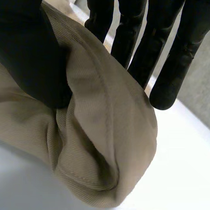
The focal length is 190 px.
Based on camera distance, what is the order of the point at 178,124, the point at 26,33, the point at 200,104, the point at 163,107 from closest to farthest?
1. the point at 26,33
2. the point at 163,107
3. the point at 178,124
4. the point at 200,104

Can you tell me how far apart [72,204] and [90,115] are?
7.3 cm

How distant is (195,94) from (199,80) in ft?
0.139

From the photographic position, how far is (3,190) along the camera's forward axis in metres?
0.106

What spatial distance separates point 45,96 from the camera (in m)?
0.090

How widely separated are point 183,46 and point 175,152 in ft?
0.673

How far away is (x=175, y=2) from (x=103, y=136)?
8.0cm

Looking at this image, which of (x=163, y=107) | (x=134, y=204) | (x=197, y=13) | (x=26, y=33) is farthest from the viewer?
(x=134, y=204)

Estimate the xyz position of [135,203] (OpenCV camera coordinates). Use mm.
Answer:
(25, 81, 157)

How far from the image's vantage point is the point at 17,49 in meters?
0.065

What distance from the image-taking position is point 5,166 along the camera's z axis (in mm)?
116

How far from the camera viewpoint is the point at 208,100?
0.564 m

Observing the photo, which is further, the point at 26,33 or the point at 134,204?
the point at 134,204

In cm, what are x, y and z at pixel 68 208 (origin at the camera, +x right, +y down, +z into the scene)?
(-2.3, 6.5, 12.0)

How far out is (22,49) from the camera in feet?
0.215

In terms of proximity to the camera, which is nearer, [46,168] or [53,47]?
[53,47]

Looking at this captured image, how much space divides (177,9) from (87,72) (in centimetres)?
6.6

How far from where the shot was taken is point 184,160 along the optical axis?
27.5 cm

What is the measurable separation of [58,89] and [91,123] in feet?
0.073

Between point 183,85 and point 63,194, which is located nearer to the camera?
point 63,194

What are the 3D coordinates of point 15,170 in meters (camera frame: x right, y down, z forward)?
(-0.056, 0.041, 0.118)

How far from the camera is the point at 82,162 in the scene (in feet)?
0.314

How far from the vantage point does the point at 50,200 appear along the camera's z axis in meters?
0.117
